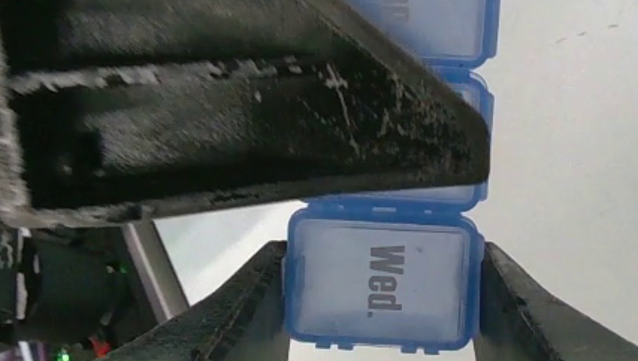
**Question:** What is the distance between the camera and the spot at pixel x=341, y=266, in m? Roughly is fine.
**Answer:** 0.13 m, roughly.

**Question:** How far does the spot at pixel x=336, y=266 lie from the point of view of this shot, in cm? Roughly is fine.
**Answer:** 13 cm.

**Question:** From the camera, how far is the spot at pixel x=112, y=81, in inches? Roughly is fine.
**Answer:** Roughly 4 in from the viewpoint.

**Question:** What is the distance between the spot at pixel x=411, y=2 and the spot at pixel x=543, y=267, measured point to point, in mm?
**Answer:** About 207 mm.

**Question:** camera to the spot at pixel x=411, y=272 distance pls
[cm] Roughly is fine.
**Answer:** The depth is 13 cm.

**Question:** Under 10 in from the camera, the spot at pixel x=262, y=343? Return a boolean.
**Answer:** True

